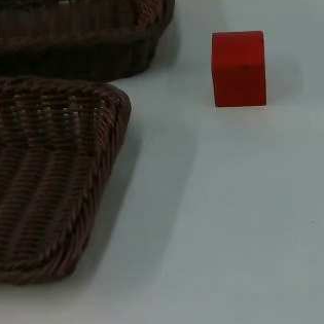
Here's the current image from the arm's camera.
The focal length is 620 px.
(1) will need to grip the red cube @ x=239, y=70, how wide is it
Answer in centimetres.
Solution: 4.8 centimetres
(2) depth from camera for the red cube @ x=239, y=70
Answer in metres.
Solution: 0.558 metres
